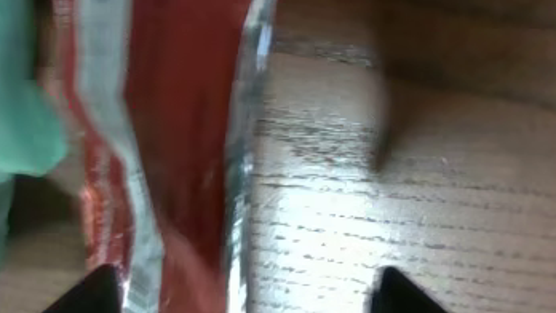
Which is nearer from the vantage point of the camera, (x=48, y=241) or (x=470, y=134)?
(x=470, y=134)

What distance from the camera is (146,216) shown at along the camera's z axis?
0.284 feet

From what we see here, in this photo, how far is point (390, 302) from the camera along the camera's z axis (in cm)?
8.2

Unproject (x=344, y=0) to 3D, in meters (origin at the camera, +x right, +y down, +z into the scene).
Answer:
(0.012, -0.029, 0.097)

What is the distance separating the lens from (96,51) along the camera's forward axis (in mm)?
70

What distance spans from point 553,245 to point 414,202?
1.24 inches

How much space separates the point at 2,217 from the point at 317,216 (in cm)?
7.5

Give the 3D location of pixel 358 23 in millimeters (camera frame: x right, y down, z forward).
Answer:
(15, -25, 98)

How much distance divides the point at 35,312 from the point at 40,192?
40 mm

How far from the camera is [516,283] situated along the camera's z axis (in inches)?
4.86

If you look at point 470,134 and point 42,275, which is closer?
point 470,134

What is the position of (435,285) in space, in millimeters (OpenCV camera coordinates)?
(36, 29, 125)

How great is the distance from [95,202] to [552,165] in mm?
90

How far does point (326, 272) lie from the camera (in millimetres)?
127

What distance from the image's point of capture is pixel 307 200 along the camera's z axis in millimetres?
118

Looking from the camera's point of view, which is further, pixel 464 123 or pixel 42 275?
pixel 42 275

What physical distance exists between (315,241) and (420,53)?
1.93 inches

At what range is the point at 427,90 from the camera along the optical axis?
0.339 feet

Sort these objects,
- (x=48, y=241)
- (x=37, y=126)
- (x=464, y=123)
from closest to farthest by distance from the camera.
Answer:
(x=37, y=126) → (x=464, y=123) → (x=48, y=241)

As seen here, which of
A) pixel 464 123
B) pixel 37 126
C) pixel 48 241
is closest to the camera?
pixel 37 126

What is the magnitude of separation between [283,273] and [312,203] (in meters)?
0.021

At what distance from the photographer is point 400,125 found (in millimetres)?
107

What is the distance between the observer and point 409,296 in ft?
0.272
